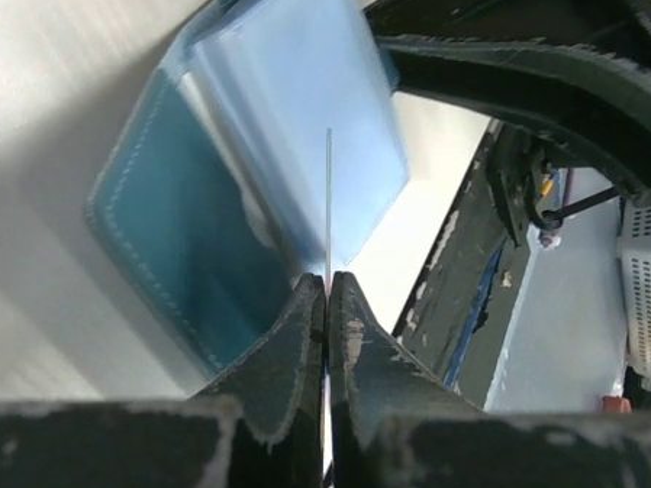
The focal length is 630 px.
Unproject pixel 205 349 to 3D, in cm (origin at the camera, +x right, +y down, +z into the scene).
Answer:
(-3.4, 3.0, 17.9)

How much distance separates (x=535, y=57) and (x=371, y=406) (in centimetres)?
15.9

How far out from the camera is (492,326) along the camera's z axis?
38.9 centimetres

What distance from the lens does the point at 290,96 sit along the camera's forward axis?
7.48 inches

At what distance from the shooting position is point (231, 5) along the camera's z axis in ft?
0.599

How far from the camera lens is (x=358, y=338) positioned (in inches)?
3.96

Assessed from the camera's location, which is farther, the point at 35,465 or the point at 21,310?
the point at 21,310

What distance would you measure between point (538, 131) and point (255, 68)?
0.122 meters

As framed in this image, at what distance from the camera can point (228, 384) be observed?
84 mm

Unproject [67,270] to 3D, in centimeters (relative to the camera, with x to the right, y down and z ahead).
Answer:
(-6.0, 0.6, 14.6)

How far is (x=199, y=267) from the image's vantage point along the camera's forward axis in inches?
6.89

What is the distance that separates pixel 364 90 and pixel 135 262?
0.106 metres

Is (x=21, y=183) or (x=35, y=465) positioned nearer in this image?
(x=35, y=465)

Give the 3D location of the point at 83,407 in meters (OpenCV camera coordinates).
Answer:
(-0.013, 0.009, 0.034)

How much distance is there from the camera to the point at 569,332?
1.881 feet

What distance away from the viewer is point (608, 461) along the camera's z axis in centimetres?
3.2

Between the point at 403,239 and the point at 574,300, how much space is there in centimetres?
36.8

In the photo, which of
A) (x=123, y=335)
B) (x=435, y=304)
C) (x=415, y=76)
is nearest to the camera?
(x=123, y=335)

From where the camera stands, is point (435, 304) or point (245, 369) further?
point (435, 304)

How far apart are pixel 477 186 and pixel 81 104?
0.269 meters

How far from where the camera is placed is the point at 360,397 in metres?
0.077

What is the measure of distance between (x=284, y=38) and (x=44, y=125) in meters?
0.077

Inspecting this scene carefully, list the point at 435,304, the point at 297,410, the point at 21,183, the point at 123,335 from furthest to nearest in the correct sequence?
the point at 435,304
the point at 123,335
the point at 21,183
the point at 297,410
